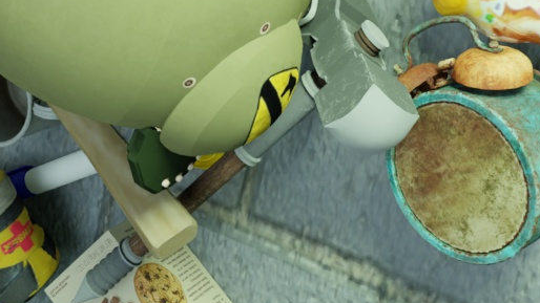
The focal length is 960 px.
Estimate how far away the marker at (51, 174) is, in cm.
83.6
